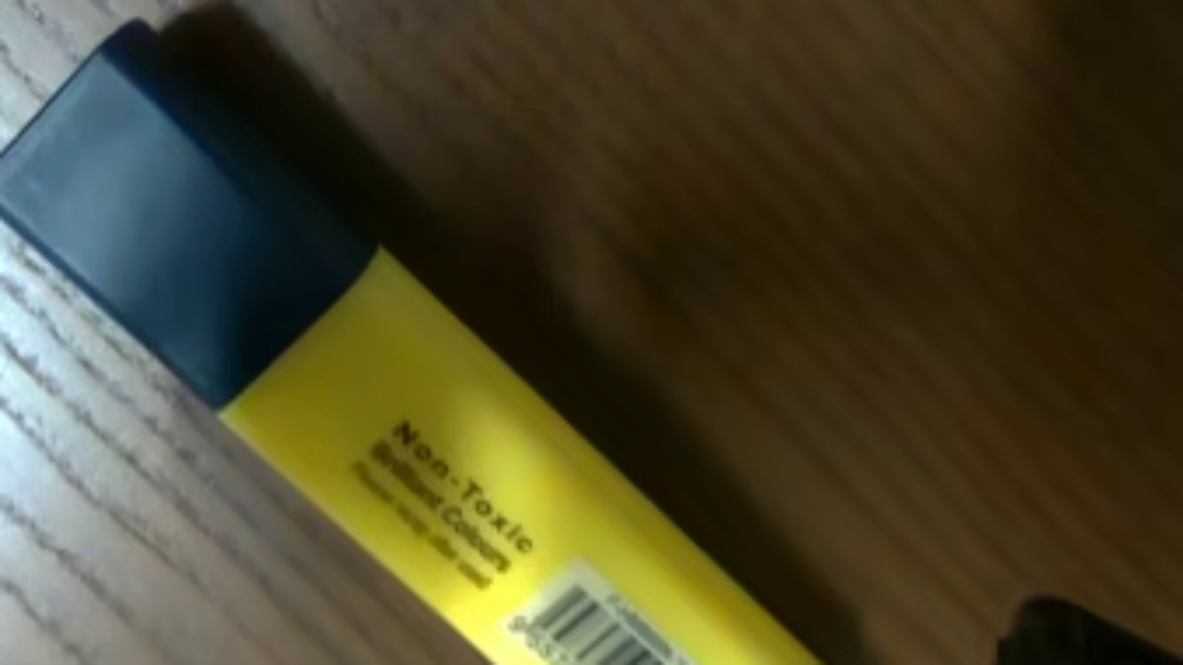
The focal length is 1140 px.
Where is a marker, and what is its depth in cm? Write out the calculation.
Location: (271, 302)
Edge pixels: (356, 536), (512, 371)
Apparent size = sqrt((512 - 356)^2 + (536 - 371)^2) = 227 px
True size ≈ 2.4 cm
Distance from the camera = focal length * true size / apparent size = 1140 * 2.4 / 227 = 12.1 cm
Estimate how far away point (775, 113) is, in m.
0.124
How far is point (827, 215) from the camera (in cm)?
12.7
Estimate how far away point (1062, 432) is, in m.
0.133
